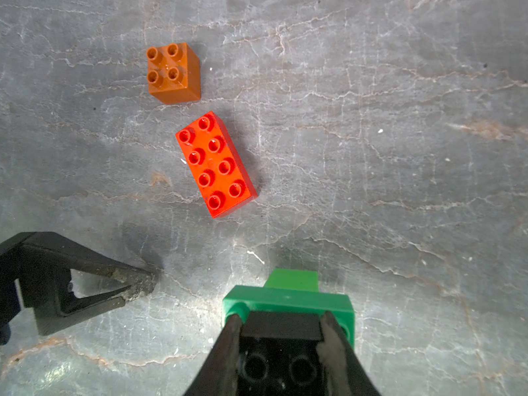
To grasp the orange square brick at (173, 76), what opening width is needed in cm? Number only.
Answer:
3.7
Looking at this photo, what's the depth of the orange square brick at (173, 76) in cm? Number only.
Answer:
16.2
